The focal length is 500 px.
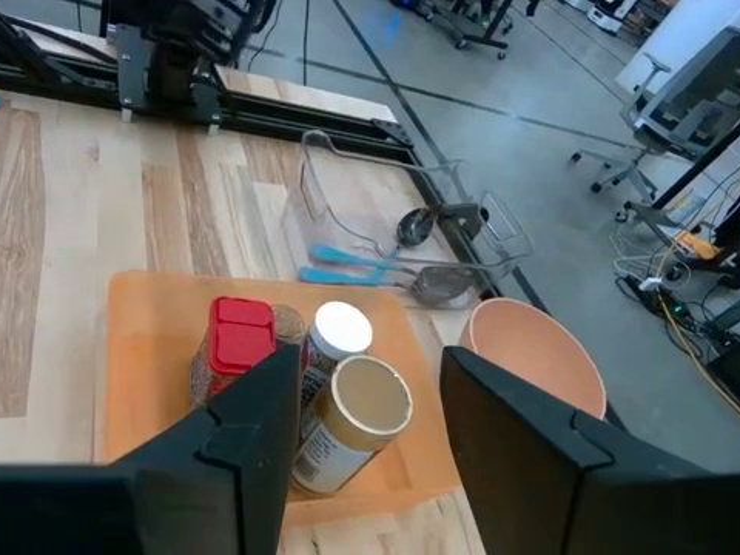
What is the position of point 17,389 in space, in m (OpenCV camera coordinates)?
(-0.251, 0.080, 0.335)

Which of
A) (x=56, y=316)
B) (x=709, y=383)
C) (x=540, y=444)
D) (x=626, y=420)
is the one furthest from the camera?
(x=709, y=383)

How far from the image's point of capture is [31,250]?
1.361ft

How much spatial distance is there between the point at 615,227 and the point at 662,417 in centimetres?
157.7

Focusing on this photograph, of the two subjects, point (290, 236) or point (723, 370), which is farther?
point (723, 370)

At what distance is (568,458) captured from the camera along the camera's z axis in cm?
6.4

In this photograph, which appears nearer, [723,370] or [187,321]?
[187,321]

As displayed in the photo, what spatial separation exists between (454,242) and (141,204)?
40.9 cm

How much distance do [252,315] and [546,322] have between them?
0.332 meters

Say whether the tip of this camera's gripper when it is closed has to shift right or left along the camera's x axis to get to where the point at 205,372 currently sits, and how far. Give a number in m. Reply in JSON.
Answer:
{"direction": "left", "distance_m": 0.117}

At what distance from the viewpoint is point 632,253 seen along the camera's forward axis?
128.47 inches

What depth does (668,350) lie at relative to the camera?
262.9 cm

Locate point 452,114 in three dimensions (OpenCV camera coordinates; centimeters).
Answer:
(58.5, -117.4, 370.0)

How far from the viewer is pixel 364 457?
33.2 centimetres

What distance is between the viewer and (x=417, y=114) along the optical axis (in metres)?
3.444

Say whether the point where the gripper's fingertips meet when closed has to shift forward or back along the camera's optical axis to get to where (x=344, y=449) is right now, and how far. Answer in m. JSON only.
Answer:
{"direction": "forward", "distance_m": 0.215}

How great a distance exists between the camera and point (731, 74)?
285.4 cm

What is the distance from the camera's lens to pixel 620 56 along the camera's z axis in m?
5.616

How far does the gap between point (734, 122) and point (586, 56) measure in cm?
325.2

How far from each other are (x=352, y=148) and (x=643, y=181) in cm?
365.1

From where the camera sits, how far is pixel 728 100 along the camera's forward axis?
292.7 cm

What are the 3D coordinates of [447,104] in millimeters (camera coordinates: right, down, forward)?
(569, -1290, 3806)

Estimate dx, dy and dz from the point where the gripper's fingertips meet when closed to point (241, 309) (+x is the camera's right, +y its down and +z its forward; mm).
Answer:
(-97, 5, 257)

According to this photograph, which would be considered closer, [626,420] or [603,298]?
[626,420]

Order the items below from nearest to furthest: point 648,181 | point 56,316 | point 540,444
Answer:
point 540,444 → point 56,316 → point 648,181

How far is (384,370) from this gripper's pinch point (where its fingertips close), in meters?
0.244

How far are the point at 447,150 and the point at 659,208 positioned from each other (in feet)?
4.766
